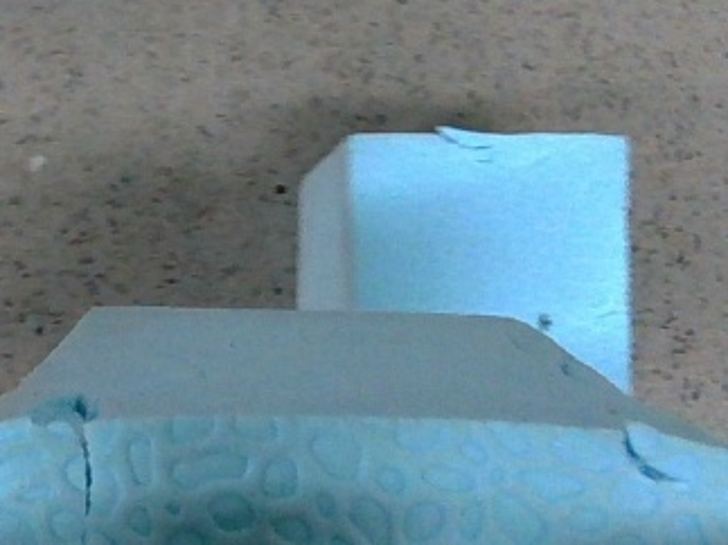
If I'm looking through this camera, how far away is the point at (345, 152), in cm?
About 18 cm from the camera.
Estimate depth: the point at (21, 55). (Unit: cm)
About 22 cm.
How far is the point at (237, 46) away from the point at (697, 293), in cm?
Just about 14 cm.
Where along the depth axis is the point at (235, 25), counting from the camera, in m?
Close to 0.24 m.
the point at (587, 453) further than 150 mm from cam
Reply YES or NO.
NO
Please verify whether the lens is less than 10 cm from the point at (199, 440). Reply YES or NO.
YES
